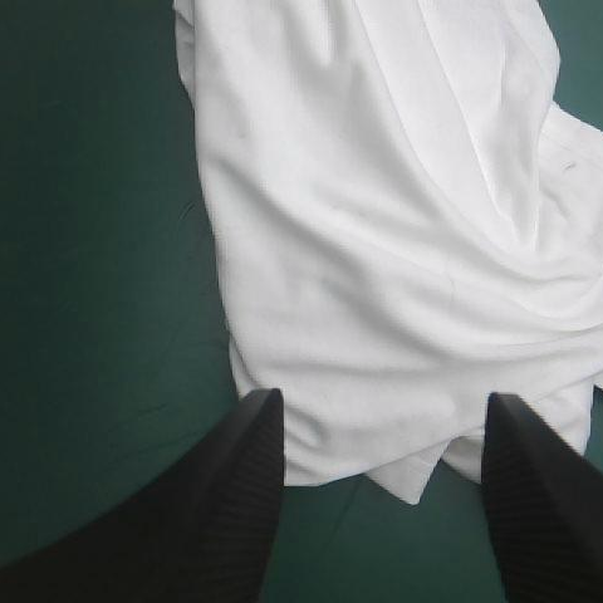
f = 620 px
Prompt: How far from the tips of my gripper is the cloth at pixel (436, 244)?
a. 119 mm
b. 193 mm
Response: b.

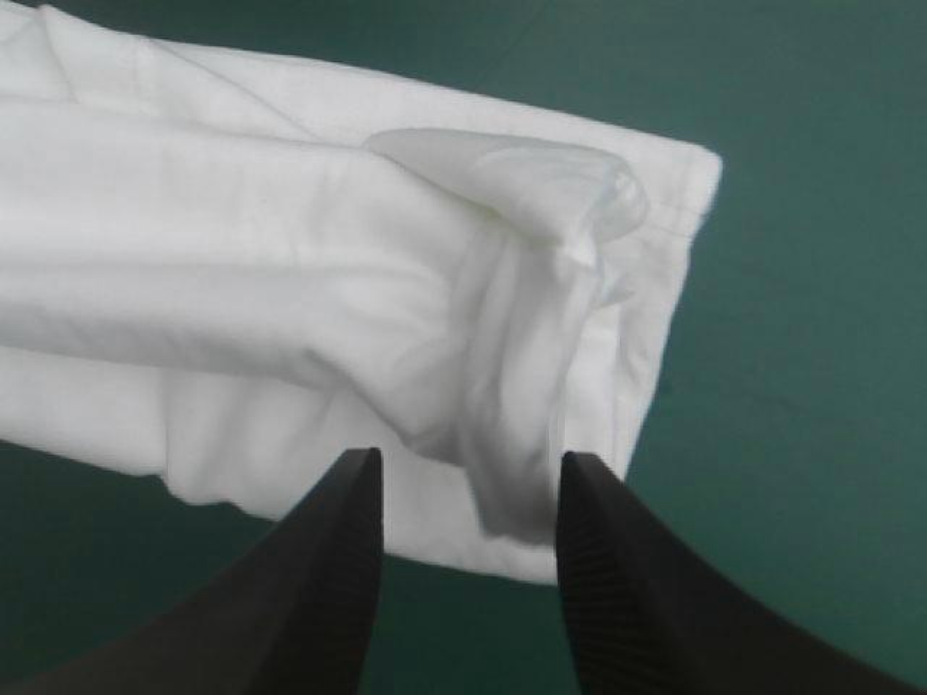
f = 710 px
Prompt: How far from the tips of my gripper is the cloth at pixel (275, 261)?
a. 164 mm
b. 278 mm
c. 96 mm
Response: c.

